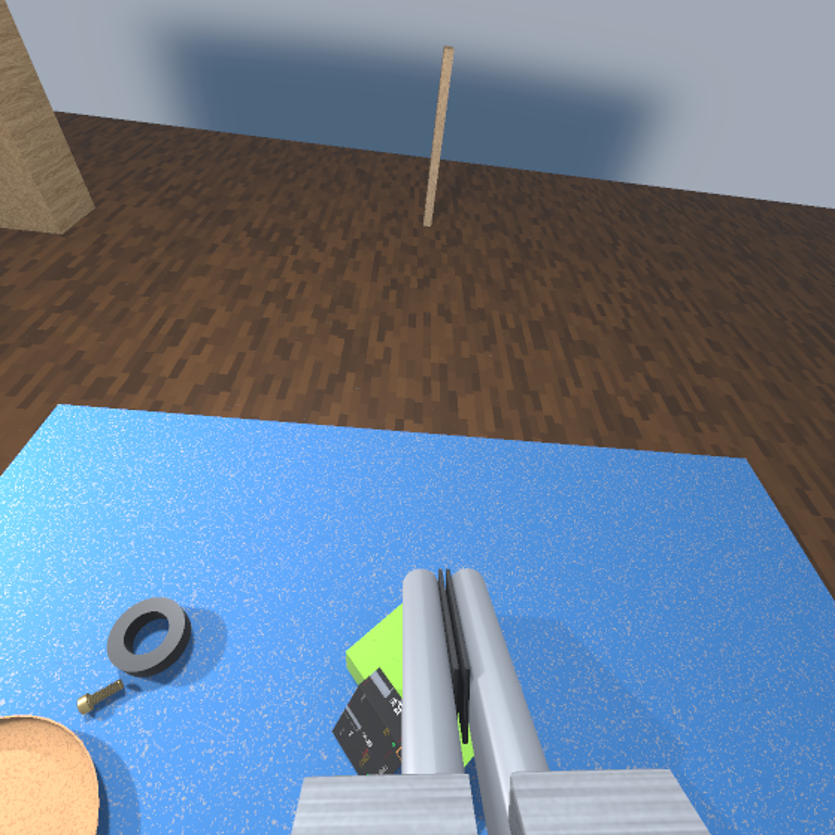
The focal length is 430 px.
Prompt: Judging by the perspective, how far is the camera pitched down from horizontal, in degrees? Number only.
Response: 48

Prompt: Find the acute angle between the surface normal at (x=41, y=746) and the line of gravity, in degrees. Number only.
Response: 23

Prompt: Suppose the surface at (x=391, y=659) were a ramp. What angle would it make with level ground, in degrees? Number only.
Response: 0

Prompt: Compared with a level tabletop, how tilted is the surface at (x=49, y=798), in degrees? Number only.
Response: 0

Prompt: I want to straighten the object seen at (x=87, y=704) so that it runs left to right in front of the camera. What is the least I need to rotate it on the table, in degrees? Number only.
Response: 35

